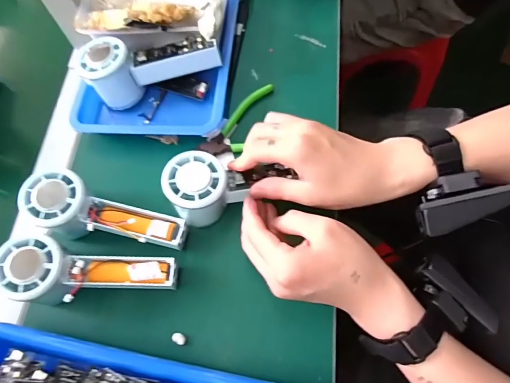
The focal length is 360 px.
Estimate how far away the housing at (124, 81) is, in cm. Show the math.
Opposite edges: (73, 52), (221, 65)
Physical size ≈ 16.6 cm
Size in the image = √((221 − 73)² + (65 − 52)²) = 149 px
Depth = focal length × physical size ÷ size in the image = 360 × 16.6 ÷ 149 = 40.1 cm
